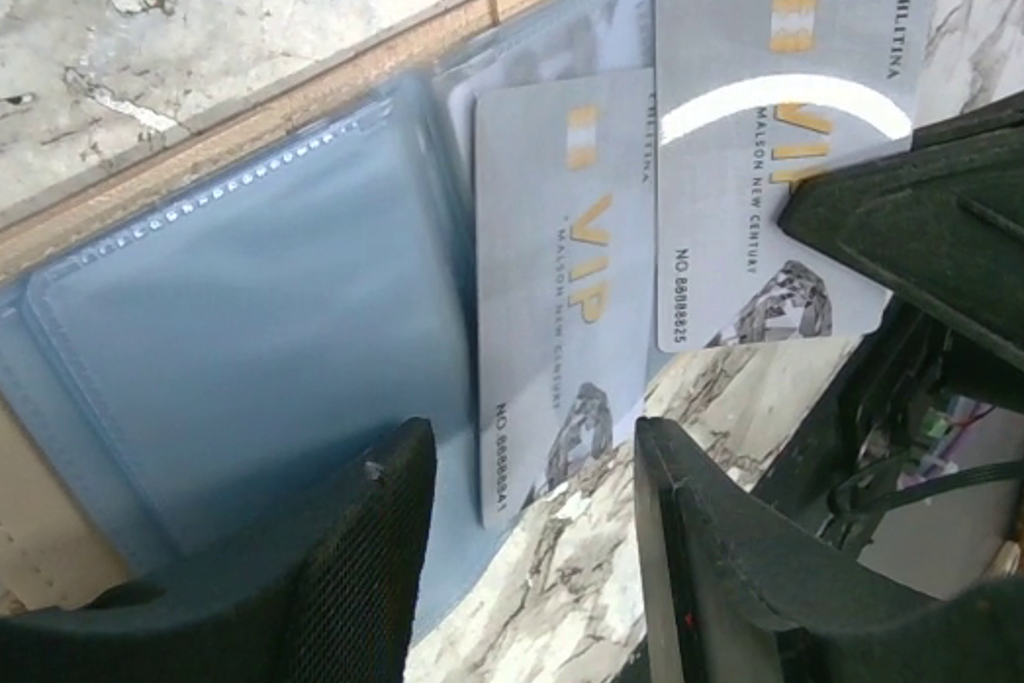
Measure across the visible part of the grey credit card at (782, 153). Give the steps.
Physical size ≈ 4.8 cm
Endpoints: (658, 153), (884, 153)
Size in pixels = 884 − 658 = 226 px
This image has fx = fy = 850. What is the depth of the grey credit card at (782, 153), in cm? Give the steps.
Depth = focal length × physical size ÷ size in pixels = 850 × 4.8 ÷ 226 = 18.1 cm
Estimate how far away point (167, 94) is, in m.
0.107
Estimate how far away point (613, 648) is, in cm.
24.5
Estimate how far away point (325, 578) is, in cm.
8.3
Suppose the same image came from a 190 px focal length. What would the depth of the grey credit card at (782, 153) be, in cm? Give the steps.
Depth = focal length × physical size ÷ size in pixels = 190 × 4.8 ÷ 226 = 4.0 cm
